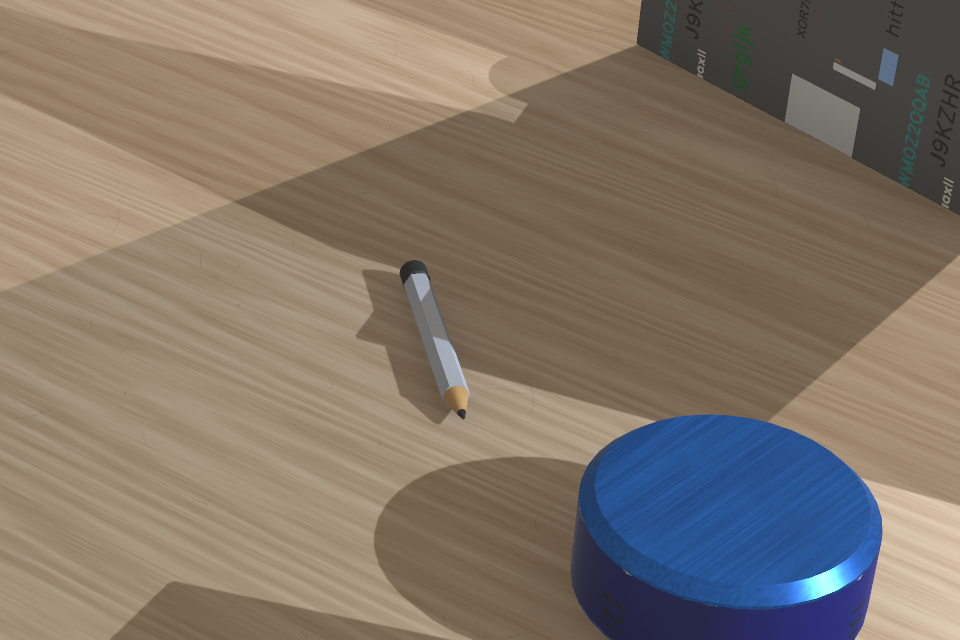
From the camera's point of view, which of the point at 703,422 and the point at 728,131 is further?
the point at 728,131

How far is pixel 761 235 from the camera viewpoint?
2.758 ft

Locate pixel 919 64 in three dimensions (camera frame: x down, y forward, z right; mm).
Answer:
(-93, 851, 159)

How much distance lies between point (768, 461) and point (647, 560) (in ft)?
0.195

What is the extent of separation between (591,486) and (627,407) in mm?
95

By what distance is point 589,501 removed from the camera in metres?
0.650

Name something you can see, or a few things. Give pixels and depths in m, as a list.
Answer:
- pencil [435,336]: 0.757 m

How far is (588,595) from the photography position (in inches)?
25.64

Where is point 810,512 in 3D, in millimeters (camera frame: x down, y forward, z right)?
(53, 650, 91)

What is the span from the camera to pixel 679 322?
790mm

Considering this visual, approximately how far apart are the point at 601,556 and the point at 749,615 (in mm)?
44

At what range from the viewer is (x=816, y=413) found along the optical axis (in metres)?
0.751

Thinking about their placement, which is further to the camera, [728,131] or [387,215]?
[728,131]

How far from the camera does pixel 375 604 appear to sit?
0.659 metres

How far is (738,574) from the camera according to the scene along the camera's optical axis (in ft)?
2.052

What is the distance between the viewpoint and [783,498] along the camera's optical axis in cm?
65.5

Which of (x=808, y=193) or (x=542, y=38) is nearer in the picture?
(x=808, y=193)

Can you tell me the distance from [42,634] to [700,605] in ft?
0.586
